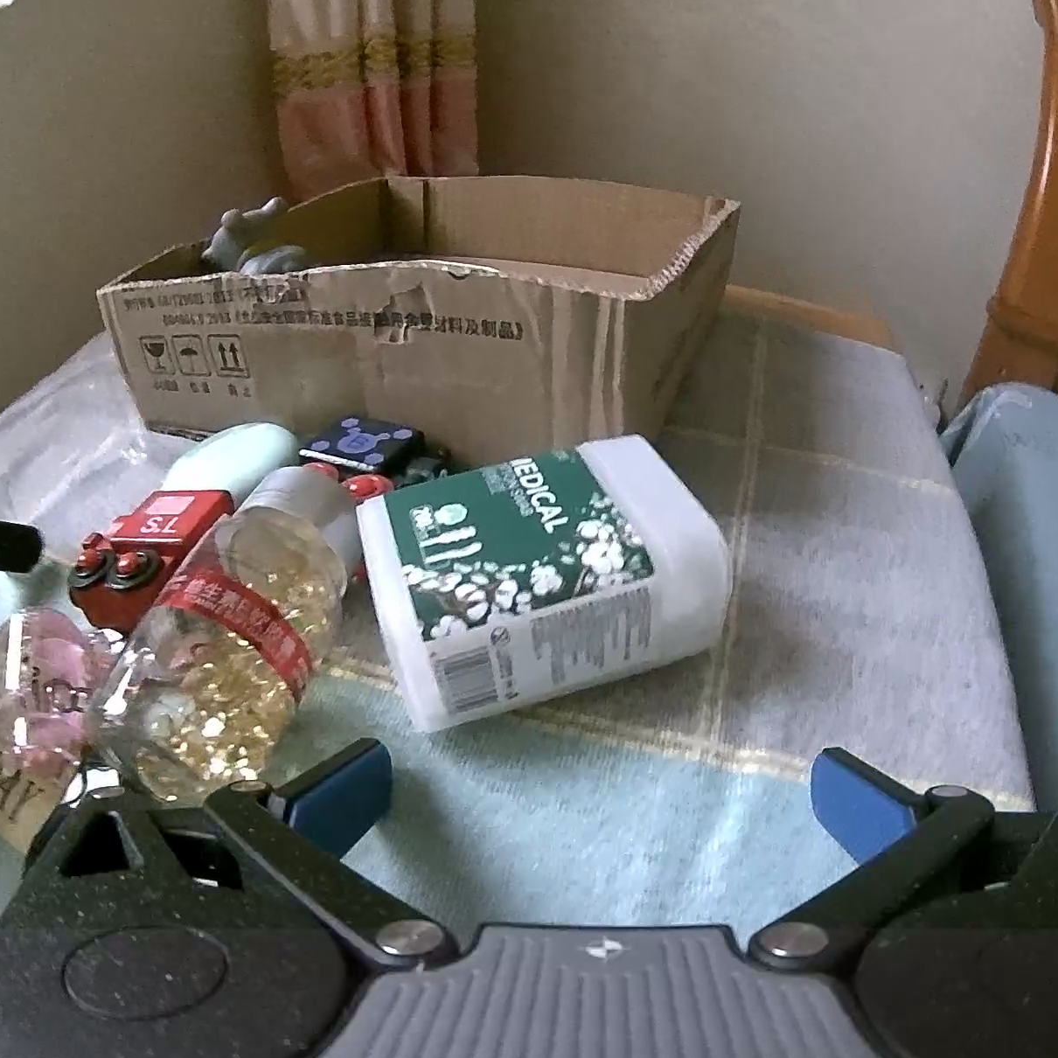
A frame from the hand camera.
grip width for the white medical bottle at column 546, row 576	0.082 metres
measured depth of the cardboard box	0.179 metres
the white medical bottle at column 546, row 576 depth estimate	0.143 metres
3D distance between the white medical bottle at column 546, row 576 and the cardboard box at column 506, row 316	0.088 metres
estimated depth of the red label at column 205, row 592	0.128 metres
